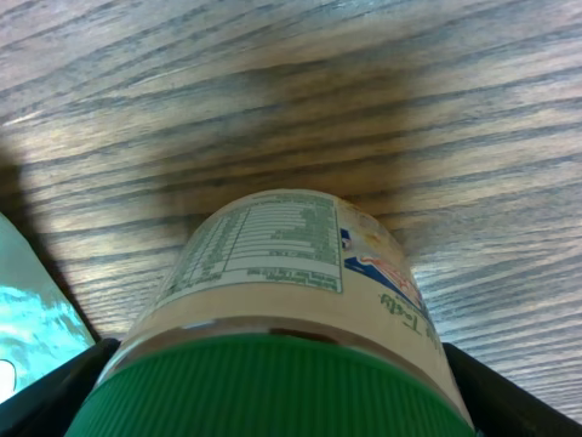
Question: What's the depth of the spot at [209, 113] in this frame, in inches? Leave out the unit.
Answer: 4.0

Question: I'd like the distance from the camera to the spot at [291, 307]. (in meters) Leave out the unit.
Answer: 0.063

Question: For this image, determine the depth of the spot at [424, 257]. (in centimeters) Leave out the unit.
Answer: 11.4

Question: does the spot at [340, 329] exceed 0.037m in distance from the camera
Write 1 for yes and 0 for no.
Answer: 1

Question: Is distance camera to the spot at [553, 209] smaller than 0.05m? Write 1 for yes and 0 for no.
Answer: 0

